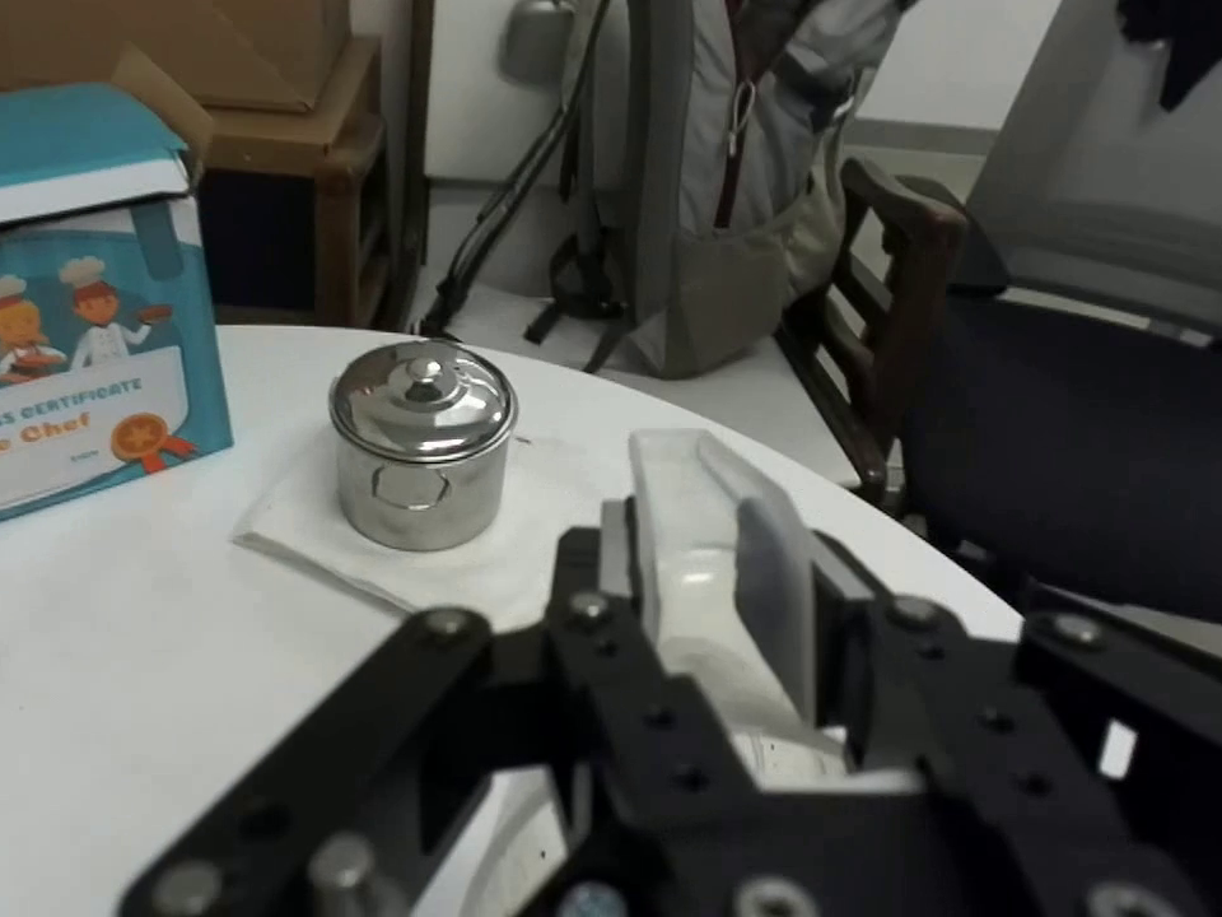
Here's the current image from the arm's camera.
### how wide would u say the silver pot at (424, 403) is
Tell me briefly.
Width-wise, the silver pot at (424, 403) comes in at 85 mm.

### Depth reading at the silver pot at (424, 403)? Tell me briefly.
The silver pot at (424, 403) lies at roughly 462 mm from the camera.

